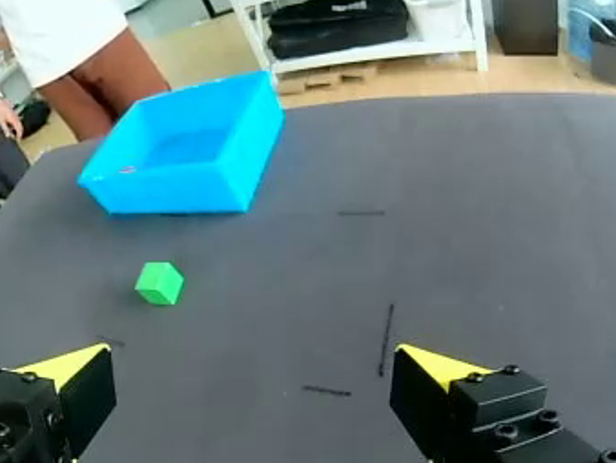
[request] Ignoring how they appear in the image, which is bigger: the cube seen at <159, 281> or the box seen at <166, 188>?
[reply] box
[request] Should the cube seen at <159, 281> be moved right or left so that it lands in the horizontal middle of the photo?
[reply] right
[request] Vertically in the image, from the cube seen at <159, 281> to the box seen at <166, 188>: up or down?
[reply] up
